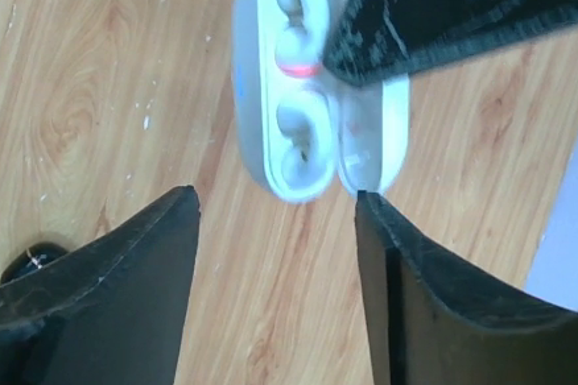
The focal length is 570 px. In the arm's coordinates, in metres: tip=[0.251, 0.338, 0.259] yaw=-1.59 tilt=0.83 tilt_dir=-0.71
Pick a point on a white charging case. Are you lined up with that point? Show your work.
White charging case: pixel (322, 128)
Where the gripper would land if lowered straight down: (267, 198)
Offset right in the picture ≈ 0.014 m
Offset up in the picture ≈ 0.019 m
Picture right, in the arm's axes = (cos(yaw), sin(yaw)) = (cos(-1.59), sin(-1.59)) = (-0.019, -1.000)
Picture up, in the arm's axes = (-sin(yaw), cos(yaw)) = (1.000, -0.019)
Move = offset right × picture right + offset up × picture up = 0.014 × (-0.019, -1.000) + 0.019 × (1.000, -0.019) = (0.019, -0.014) m
Target = tip + move = (0.251, 0.338) + (0.019, -0.014) = (0.270, 0.324) m
Distance to move = √(0.019² + (-0.014)²) = 0.024 m
Lined up (within 0.02 m)? 0.024 ≥ 0.02, so no
